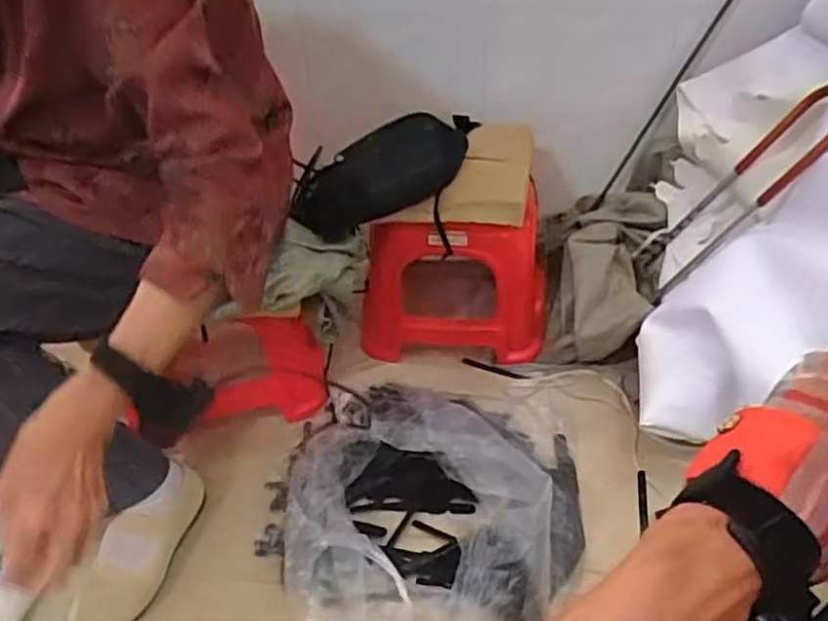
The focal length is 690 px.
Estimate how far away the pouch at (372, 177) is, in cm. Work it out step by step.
Endpoints: (291, 204), (477, 124)
Actual size ≈ 29.9 cm
Size in pixels = √((477 - 291)² + (204 - 124)²) = 202 px
Distance from the camera = focal length · actual size / size in pixels = 690 · 29.9 / 202 = 102.1 cm
